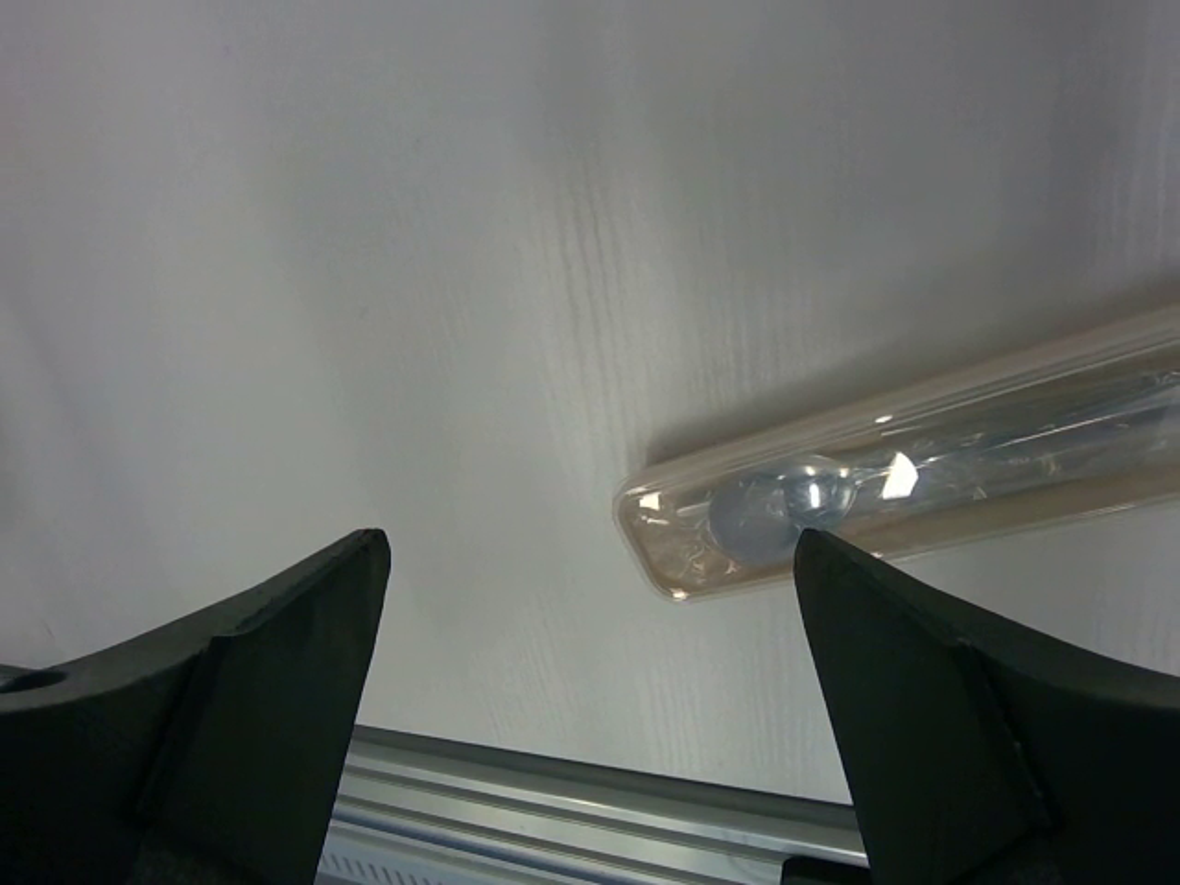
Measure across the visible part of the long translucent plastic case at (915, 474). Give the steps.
Actual size ≈ 5.0 cm
Opposite edges: (892, 396), (937, 546)
Size in the image = sqrt((937 - 892)^2 + (546 - 396)^2) = 157 px
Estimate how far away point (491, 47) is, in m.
0.219
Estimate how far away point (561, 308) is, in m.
0.250
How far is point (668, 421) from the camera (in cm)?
25.5
